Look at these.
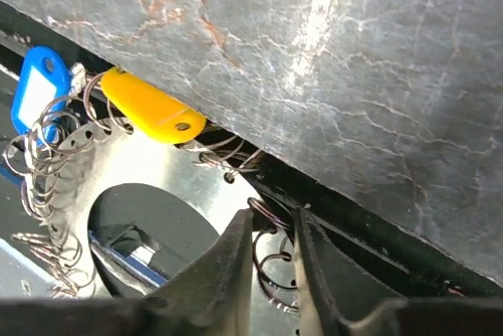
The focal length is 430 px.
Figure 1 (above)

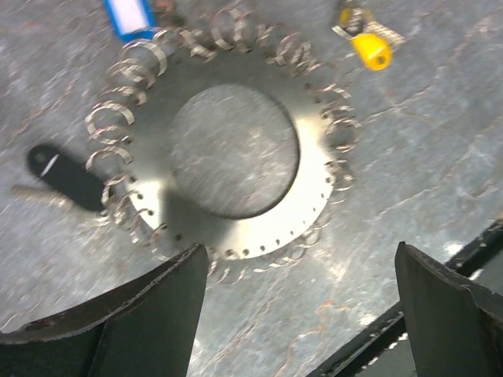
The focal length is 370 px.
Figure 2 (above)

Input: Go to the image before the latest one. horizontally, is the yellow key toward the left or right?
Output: Left.
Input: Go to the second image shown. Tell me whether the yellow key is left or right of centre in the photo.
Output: Right.
